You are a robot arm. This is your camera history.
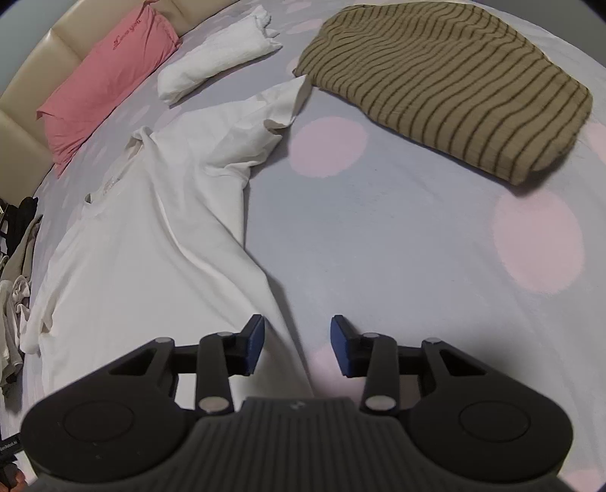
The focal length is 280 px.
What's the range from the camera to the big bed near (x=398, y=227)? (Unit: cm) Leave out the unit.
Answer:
17.1
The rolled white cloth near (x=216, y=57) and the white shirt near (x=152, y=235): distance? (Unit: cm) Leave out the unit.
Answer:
31.7
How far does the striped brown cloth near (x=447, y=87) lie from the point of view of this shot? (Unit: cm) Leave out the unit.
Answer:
17.3
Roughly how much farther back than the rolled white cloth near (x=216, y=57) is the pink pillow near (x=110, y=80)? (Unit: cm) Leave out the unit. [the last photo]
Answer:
32.7
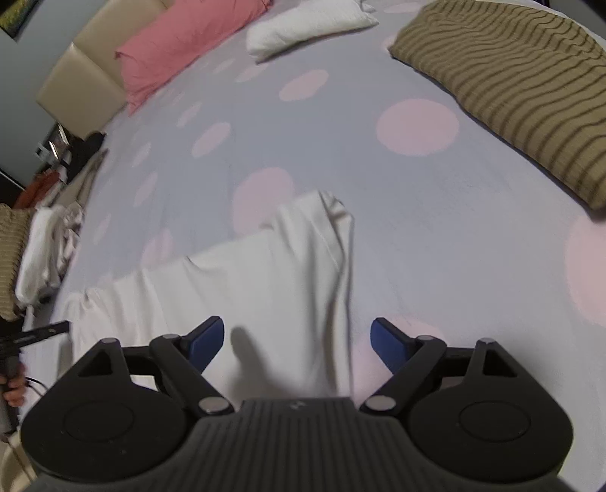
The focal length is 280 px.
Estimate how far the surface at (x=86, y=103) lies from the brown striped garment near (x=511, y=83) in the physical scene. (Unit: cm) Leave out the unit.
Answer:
165.7
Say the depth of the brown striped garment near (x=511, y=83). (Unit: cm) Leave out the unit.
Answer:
14.0
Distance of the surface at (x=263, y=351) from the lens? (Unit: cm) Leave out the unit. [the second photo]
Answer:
17.5
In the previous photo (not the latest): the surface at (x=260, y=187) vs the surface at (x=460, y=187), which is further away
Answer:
surface at (x=260, y=187)
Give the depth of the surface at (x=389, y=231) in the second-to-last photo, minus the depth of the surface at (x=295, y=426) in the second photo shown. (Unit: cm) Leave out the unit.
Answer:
12.3
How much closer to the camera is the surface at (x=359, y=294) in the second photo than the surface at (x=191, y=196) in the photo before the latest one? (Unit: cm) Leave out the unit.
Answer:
9.1
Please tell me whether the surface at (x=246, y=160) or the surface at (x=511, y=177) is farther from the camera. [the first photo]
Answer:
surface at (x=246, y=160)
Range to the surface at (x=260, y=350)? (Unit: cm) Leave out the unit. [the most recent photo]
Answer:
17.6
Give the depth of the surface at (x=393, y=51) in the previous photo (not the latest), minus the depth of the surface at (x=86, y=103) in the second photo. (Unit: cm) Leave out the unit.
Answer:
-74.9
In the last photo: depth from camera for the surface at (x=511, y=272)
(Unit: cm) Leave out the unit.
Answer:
12.5
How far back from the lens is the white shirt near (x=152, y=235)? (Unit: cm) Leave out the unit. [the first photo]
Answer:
26.0
